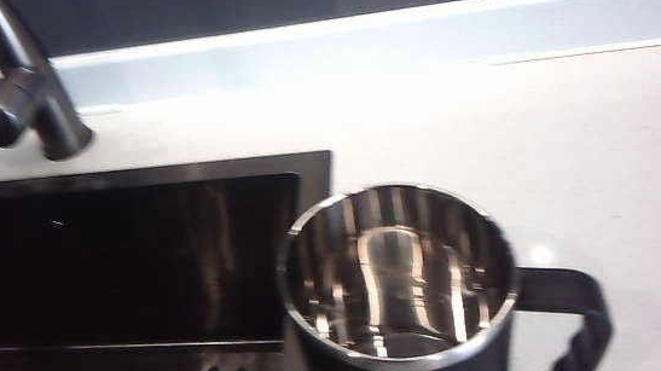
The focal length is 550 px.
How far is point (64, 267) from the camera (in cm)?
49.8
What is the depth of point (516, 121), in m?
0.416
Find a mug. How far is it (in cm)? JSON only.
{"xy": [404, 288], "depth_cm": 23.6}
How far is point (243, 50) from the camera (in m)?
0.495
